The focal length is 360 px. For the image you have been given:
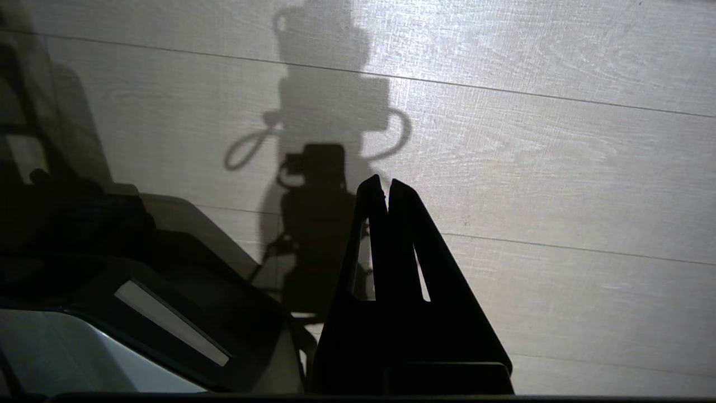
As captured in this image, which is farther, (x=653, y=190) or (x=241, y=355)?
(x=653, y=190)

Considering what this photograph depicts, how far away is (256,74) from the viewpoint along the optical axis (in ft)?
1.40

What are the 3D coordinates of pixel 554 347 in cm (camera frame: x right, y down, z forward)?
(30.4, 22.6, 55.8)

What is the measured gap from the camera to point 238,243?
51.0 cm

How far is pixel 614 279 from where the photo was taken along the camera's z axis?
0.51 metres

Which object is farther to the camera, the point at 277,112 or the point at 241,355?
the point at 277,112

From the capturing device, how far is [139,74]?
1.414 ft

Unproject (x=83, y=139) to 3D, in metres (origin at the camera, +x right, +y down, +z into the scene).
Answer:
(-0.353, -0.081, 0.462)

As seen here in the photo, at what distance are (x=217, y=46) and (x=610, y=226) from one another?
548 mm

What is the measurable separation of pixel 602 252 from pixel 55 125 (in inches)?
29.15

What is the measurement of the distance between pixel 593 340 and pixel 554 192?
263mm

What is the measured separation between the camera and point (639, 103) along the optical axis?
42.4cm

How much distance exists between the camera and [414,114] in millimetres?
437

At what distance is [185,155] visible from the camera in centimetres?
46.6

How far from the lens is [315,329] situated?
562 millimetres

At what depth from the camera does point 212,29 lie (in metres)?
0.41

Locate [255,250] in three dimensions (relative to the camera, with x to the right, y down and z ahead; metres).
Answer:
(-0.146, 0.068, 0.513)

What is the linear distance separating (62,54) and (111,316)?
1.126 feet

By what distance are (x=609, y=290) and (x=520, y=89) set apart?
0.33 meters

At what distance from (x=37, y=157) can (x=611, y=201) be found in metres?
0.75

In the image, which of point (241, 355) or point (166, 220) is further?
point (166, 220)
